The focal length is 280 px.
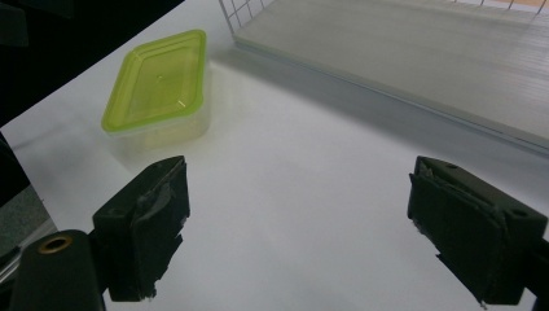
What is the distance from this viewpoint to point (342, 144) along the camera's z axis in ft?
0.872

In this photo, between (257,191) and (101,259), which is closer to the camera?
(101,259)

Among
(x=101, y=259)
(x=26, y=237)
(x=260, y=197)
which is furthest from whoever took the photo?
(x=26, y=237)

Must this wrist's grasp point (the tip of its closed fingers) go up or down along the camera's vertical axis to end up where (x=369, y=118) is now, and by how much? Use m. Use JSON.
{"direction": "up", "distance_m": 0.042}

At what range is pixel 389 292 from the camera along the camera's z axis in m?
0.190

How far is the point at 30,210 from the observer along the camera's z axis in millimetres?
1195

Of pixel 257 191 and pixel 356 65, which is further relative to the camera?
pixel 356 65

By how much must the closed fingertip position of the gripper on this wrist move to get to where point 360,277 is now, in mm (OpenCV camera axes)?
(53, 81, 87)

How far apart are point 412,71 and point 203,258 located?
262 millimetres

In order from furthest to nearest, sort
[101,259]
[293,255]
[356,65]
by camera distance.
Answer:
[356,65], [293,255], [101,259]

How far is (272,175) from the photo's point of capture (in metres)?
0.264

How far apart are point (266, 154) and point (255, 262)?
0.103m

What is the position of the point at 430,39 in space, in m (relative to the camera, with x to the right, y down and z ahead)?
(0.167, -0.123, 0.297)

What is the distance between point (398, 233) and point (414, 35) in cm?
22.1

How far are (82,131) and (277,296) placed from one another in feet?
1.081

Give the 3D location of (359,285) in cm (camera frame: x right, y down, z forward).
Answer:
(6.0, 9.2, 19.7)

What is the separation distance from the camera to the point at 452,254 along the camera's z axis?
75 mm

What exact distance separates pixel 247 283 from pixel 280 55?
0.863 ft

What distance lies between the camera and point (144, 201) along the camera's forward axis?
2.79 inches

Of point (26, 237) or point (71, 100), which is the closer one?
point (71, 100)

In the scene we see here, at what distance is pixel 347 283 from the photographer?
0.654 feet

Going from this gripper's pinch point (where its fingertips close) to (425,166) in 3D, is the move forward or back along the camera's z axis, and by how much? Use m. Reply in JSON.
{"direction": "back", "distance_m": 0.026}

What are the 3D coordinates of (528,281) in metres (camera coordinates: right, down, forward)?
(0.056, 0.028, 0.062)

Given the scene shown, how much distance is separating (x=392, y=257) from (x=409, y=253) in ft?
0.040

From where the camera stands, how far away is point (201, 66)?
0.304 meters

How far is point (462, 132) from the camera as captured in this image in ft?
0.801

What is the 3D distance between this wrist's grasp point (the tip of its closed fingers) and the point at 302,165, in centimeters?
15.2
